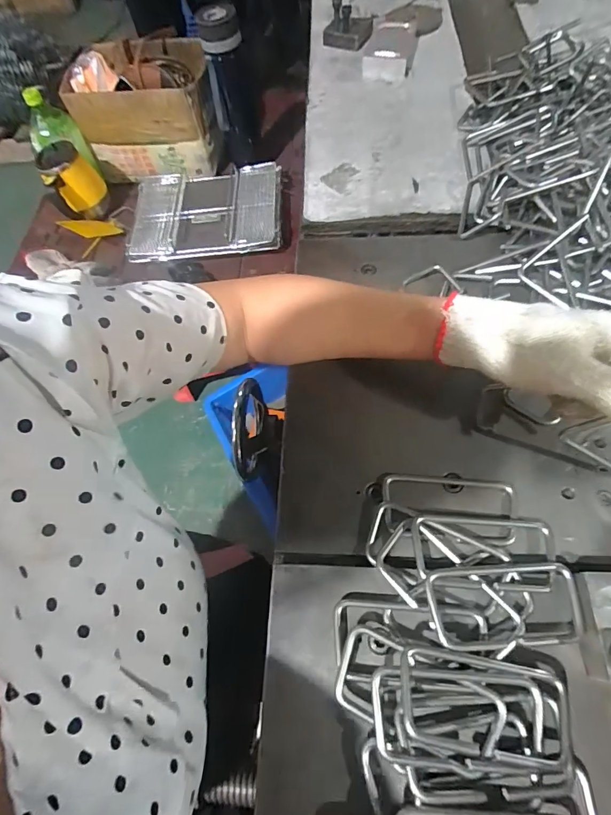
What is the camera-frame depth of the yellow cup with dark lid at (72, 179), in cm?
89.2
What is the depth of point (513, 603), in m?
0.29
